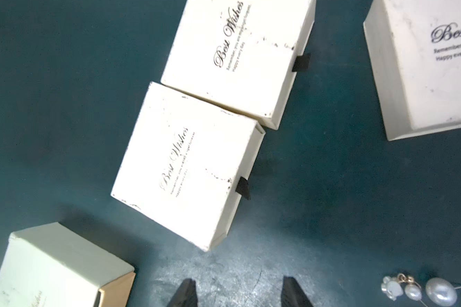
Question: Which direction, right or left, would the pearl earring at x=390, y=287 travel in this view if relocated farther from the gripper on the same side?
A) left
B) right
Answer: B) right

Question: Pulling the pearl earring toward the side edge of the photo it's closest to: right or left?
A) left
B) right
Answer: B) right

